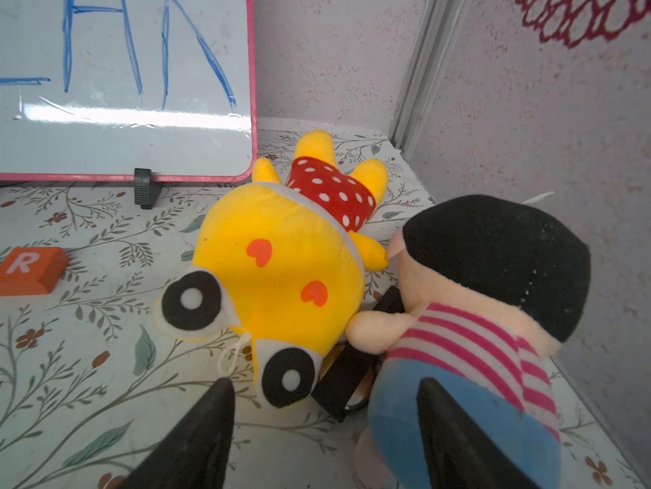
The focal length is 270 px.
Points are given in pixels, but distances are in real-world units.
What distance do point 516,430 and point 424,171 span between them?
1.338 feet

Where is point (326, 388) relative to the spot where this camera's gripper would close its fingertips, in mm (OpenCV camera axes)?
(0, 33, 74)

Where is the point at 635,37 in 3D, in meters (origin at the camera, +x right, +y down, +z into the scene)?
(0.247, -0.153, 0.214)

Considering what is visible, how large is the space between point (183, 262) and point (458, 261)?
8.25 inches

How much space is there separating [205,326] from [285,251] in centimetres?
5.6

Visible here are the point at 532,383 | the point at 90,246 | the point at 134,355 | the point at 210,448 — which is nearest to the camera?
the point at 210,448

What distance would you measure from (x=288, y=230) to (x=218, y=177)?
170 mm

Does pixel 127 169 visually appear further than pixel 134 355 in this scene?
Yes

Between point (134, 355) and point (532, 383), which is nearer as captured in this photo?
point (532, 383)

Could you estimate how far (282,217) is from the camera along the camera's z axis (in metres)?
0.151

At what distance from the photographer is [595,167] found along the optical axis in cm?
24.3

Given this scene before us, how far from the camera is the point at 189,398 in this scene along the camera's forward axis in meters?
0.165

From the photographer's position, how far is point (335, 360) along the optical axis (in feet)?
0.598

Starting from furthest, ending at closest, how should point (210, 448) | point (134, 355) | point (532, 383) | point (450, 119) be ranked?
point (450, 119), point (134, 355), point (532, 383), point (210, 448)

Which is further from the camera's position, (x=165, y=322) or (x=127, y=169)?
(x=127, y=169)

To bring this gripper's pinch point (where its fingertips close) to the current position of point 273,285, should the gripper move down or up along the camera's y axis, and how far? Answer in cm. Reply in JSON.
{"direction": "up", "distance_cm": 2.9}

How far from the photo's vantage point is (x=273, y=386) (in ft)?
0.476

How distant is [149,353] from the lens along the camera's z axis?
0.179 meters

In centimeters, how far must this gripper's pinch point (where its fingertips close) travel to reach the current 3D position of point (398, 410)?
4.9

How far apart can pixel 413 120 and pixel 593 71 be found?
249mm

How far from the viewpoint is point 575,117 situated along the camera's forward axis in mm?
255

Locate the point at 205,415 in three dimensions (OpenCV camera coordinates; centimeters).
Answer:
(-3.3, 4.4, 7.7)

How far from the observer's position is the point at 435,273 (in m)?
0.171

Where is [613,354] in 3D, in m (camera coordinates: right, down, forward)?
(0.248, 0.088, 0.235)

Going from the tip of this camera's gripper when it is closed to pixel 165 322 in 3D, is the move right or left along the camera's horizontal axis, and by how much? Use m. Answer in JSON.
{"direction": "left", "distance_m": 0.083}

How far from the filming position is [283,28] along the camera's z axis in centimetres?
37.3

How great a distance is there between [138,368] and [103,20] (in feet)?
0.878
